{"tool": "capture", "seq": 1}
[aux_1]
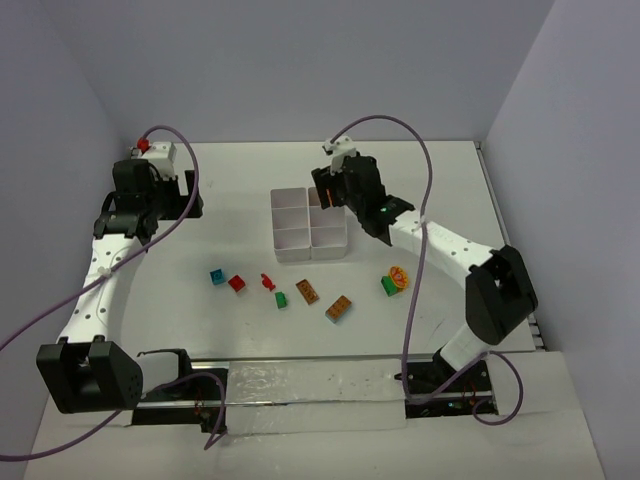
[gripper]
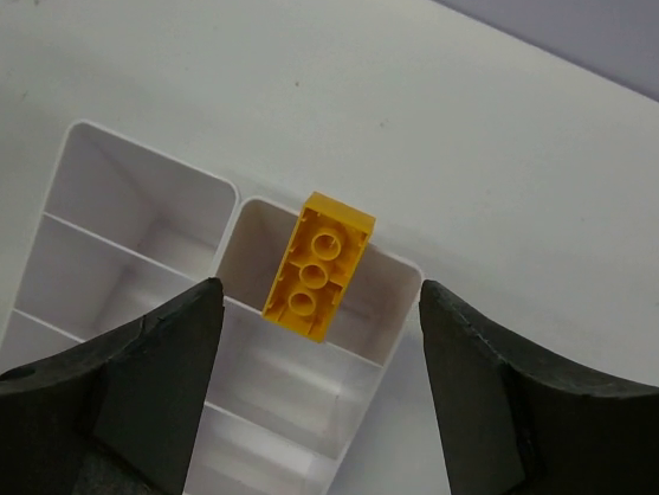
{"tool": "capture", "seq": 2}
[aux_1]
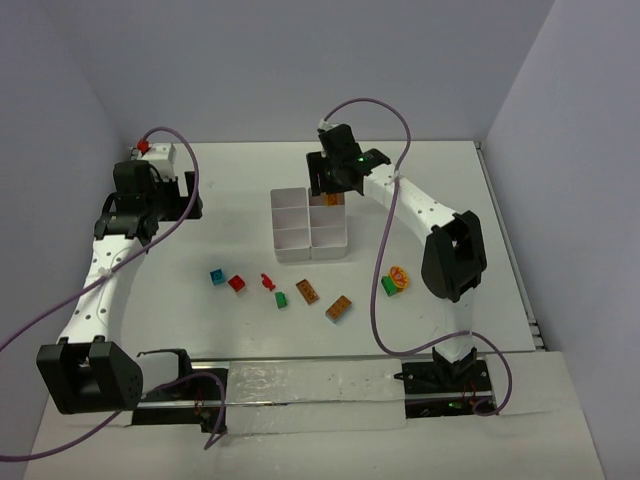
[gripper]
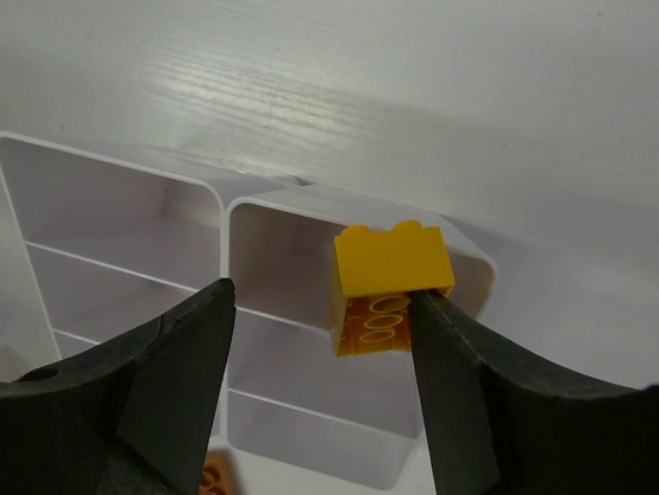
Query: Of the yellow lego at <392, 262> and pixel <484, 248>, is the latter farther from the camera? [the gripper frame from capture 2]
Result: Yes
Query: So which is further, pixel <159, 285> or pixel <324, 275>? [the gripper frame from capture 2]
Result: Pixel <159, 285>
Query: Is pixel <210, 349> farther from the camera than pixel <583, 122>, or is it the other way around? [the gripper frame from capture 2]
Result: Pixel <583, 122>
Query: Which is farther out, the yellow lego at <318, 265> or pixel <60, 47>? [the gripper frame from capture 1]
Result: Pixel <60, 47>
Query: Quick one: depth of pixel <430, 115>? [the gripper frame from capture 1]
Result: 39.5 centimetres
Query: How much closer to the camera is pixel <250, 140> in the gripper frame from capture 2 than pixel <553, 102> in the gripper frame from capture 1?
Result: 11.2 centimetres
